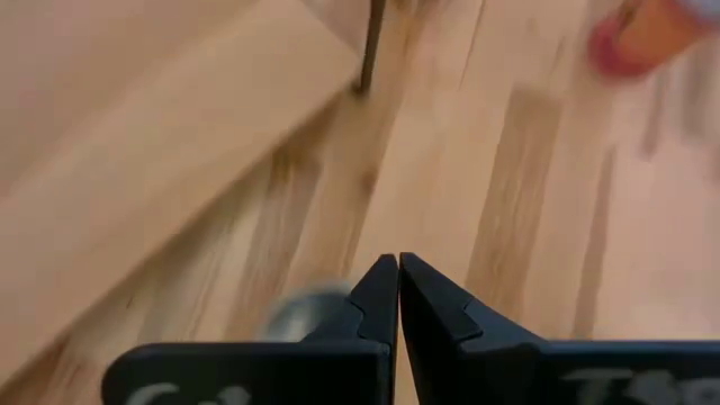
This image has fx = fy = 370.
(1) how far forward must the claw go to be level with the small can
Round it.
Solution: 20cm
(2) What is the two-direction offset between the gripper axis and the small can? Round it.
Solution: 20cm to the right, then 9cm up
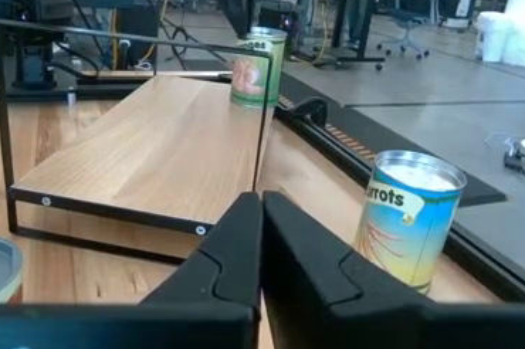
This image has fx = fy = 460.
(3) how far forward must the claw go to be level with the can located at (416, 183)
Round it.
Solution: 20cm
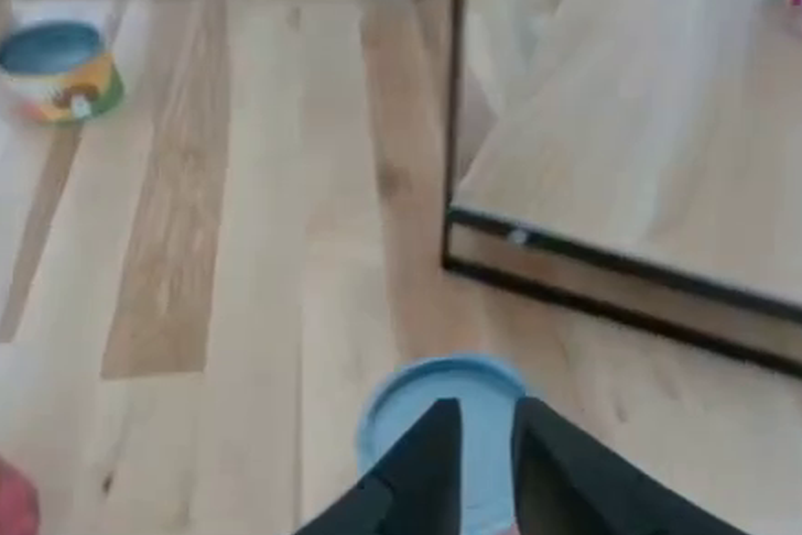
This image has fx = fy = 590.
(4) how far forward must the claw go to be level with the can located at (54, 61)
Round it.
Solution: 30cm
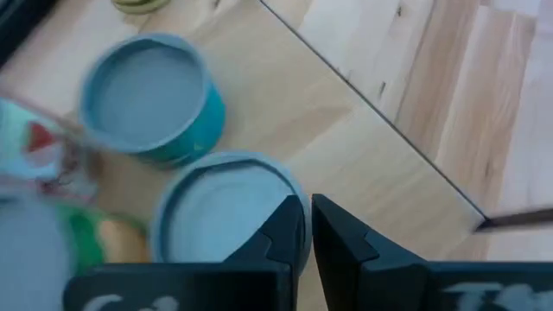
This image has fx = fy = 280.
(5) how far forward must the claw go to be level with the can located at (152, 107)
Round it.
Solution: 4cm
